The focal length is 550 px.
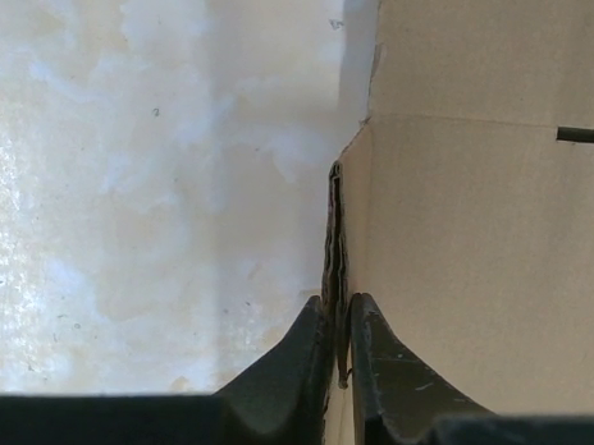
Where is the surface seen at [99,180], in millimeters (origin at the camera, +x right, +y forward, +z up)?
(-64, 187, 14)

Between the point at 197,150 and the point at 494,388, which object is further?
the point at 494,388

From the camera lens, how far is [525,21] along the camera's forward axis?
17.7cm

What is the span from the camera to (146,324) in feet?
0.658

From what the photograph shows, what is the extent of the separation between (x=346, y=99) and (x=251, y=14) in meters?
0.040

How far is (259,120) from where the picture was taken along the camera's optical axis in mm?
185

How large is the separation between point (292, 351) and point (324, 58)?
11.1 cm

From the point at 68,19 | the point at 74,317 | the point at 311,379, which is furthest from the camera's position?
the point at 74,317

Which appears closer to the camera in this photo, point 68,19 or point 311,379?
point 311,379

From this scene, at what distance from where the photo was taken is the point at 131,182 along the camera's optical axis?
18.8cm

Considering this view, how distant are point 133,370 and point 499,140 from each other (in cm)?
15.4

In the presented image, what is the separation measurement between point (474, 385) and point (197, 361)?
0.107 metres

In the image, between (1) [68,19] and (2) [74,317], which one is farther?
(2) [74,317]

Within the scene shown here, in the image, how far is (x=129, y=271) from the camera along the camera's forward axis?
195 millimetres

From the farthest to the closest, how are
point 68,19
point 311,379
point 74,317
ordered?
point 74,317 > point 68,19 > point 311,379

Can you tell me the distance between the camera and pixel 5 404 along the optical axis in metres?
0.035

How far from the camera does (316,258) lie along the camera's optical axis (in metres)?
0.199

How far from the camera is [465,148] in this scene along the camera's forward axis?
18.7cm

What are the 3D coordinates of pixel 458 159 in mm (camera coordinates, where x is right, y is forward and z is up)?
(56, 188, 22)

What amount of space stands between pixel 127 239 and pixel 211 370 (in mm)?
57

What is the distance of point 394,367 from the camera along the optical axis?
0.301 ft

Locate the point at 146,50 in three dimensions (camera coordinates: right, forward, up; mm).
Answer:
(-46, 177, 54)

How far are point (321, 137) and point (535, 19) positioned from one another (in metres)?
0.080
